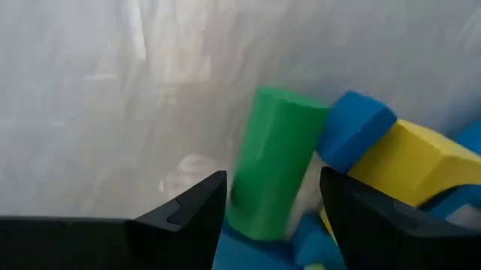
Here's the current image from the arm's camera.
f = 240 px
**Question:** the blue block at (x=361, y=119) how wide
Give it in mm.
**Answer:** 29 millimetres

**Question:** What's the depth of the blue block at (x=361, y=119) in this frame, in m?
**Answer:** 0.089 metres

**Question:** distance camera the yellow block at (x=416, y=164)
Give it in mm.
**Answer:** 87 millimetres

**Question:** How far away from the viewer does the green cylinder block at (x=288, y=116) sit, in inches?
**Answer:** 3.4 inches

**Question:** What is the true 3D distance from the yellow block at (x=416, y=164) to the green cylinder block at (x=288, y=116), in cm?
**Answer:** 5.0 centimetres

